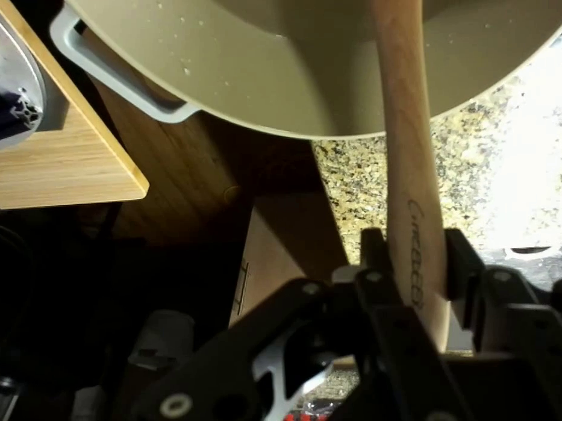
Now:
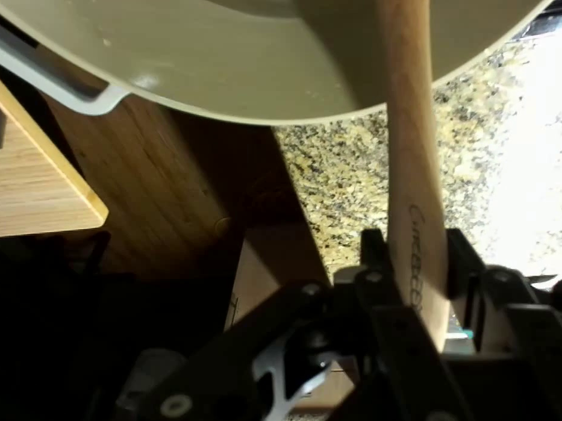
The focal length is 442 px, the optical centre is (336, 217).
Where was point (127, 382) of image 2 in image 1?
[138, 341]
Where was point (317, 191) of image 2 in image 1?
[338, 170]
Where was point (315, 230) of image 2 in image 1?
[335, 204]
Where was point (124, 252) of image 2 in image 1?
[136, 217]
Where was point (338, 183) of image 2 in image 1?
[358, 164]
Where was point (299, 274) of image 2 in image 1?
[312, 241]
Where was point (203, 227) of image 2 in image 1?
[212, 194]
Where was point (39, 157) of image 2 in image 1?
[94, 137]
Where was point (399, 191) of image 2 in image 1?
moved
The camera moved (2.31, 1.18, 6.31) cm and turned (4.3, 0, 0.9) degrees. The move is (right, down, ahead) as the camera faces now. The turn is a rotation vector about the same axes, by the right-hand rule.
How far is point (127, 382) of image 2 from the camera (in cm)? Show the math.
In image 1: (138, 341)
Lens distortion: small
With the camera's turn undone = (138, 341) rotated by (-4.3, 0, -0.9) degrees = (135, 381)
Parallax in x = 135 - 127 = 8 px, too small to triangulate
Depth ≈ 295.2 cm
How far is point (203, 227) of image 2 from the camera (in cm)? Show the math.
In image 1: (212, 194)
Lens distortion: small
With the camera's turn undone = (212, 194) rotated by (-4.3, 0, -0.9) degrees = (212, 229)
Parallax in x = 212 - 203 = 9 px, too small to triangulate
Depth ≈ 197.1 cm
